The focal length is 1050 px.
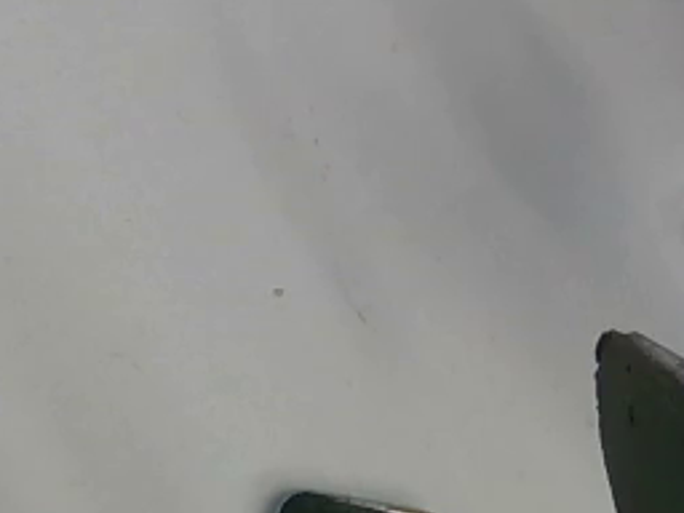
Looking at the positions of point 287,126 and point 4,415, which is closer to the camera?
point 4,415

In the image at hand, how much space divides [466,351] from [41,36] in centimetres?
22.3

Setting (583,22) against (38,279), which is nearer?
(38,279)

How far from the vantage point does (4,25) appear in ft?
1.409

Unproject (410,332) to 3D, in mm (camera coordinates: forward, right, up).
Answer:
(441, 28, -32)

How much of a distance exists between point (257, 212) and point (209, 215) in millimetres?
21

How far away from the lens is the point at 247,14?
466 millimetres

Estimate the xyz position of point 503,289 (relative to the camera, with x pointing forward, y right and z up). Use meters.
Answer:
(0.461, 0.070, -0.014)

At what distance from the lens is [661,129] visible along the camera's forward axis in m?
0.515

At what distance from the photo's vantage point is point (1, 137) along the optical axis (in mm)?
414

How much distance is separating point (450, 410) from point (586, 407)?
0.063 meters

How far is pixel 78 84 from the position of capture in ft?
1.414

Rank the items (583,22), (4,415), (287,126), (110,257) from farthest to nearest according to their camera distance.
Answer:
(583,22)
(287,126)
(110,257)
(4,415)

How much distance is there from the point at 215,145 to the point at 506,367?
0.510 feet

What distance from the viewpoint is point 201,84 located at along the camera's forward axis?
17.65 inches

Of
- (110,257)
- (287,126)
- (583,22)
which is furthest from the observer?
(583,22)

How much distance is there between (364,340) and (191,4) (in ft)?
0.549

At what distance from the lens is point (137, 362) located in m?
0.402

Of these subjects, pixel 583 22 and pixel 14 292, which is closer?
pixel 14 292

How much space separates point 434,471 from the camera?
42.5 centimetres

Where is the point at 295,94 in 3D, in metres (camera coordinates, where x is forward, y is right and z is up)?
(0.460, -0.021, 0.072)

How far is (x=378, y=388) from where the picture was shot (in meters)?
0.428

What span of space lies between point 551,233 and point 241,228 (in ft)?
0.470
